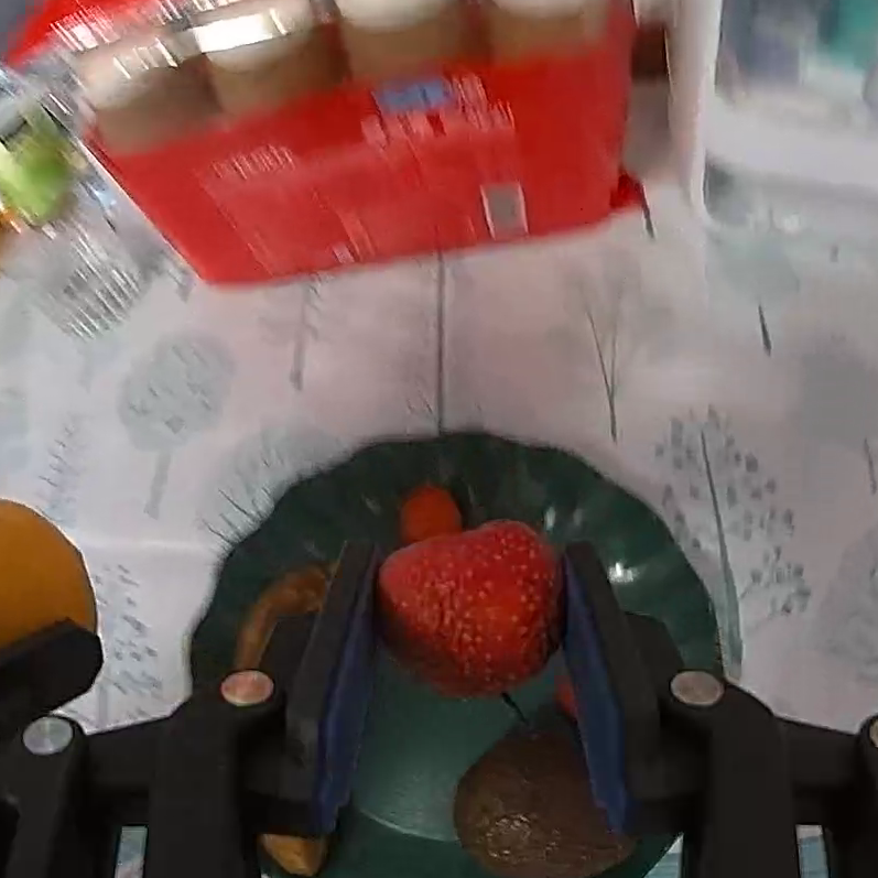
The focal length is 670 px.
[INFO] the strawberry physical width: 0.030 metres.
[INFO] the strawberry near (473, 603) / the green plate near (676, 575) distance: 0.194 metres.
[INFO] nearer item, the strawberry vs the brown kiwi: The strawberry.
